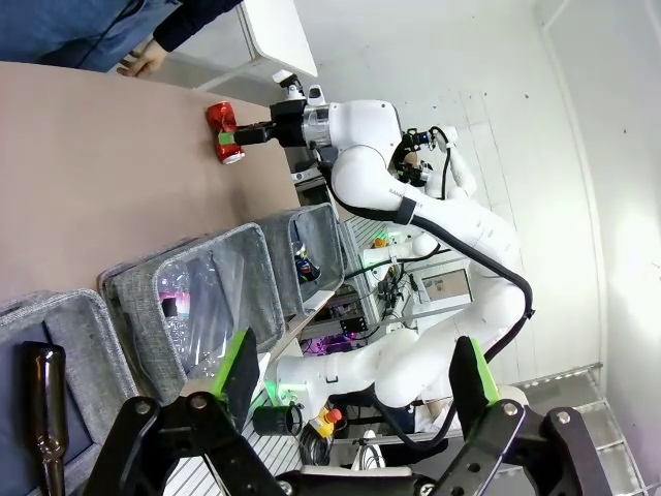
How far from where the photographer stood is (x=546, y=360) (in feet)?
11.50

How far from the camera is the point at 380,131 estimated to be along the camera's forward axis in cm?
62.2

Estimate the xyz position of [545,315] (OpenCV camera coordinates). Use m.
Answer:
(2.241, 0.645, 3.414)

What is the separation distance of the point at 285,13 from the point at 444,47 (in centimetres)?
232.0

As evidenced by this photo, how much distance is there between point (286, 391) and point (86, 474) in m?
0.69

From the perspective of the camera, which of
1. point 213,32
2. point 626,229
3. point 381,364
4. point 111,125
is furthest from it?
point 626,229

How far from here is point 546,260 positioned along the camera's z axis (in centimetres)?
329.7

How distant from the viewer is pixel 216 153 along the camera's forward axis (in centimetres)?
74.9

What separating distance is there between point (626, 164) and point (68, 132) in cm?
326.9

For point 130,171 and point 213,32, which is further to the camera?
point 213,32

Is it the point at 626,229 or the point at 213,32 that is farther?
the point at 626,229

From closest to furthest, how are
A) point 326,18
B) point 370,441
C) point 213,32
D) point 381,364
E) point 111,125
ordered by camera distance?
point 111,125 → point 381,364 → point 370,441 → point 213,32 → point 326,18

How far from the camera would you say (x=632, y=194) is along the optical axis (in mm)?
2201

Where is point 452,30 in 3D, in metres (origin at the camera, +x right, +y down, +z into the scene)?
(1.182, -2.148, 3.030)

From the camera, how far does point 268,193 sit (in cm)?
92.3

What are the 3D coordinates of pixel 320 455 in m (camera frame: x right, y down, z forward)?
(-0.030, 0.644, 1.080)

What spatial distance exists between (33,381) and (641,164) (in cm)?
314.8

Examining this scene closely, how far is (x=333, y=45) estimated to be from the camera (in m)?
3.32

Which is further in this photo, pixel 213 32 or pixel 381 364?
pixel 213 32

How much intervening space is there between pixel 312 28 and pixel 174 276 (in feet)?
10.91

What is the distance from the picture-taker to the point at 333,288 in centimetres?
95.6

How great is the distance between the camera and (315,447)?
3.485ft

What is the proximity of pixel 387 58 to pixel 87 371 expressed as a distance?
144.63 inches
